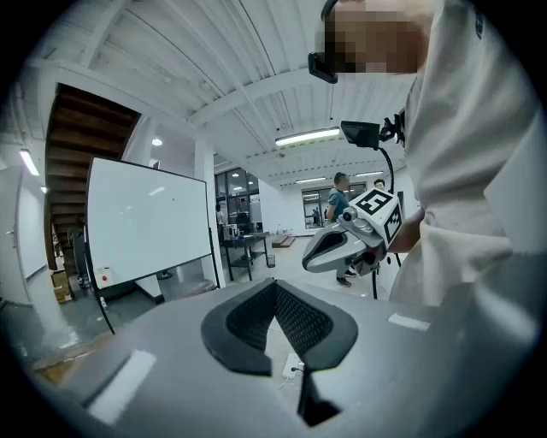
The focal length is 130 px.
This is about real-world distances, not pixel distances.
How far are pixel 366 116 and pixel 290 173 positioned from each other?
314.2 centimetres

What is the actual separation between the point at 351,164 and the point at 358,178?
1.004 m

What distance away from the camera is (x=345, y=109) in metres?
1.623

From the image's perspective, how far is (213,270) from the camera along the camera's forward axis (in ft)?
5.756

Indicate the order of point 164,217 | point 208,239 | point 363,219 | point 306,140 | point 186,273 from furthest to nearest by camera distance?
point 306,140 → point 186,273 → point 208,239 → point 164,217 → point 363,219

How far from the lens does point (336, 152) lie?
3.263 meters

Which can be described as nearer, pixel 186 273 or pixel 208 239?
pixel 208 239

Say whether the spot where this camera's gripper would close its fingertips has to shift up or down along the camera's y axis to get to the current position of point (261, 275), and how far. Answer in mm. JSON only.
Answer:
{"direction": "down", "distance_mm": 1107}

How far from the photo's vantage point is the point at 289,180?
485.1 centimetres

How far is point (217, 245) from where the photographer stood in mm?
1925

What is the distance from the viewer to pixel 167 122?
123.1 centimetres

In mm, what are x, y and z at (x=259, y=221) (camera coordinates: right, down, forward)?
(-528, 84, 5000)

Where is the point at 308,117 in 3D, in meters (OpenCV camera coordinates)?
(0.619, -1.789, 1.893)

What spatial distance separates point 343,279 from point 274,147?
307.9 cm

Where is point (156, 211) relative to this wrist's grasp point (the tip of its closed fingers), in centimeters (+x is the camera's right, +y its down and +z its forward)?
(-98.4, -11.5, 76.1)

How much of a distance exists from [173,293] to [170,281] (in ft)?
1.694

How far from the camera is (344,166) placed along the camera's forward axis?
4.140 meters

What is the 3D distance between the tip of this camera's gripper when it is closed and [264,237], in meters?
2.811

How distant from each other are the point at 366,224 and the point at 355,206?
0.042 m

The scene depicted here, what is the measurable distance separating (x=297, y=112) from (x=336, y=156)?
2.337m

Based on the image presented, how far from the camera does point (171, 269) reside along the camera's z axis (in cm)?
216.5

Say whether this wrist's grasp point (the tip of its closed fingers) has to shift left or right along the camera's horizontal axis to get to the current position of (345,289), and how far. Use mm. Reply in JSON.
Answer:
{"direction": "right", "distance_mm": 1082}

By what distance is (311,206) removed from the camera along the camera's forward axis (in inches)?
190.75

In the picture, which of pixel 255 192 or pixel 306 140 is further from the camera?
pixel 255 192

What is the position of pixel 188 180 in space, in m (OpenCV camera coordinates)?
(-0.898, -0.405, 1.203)

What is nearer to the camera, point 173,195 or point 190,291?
point 173,195

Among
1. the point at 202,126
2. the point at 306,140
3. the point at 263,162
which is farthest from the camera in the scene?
the point at 263,162
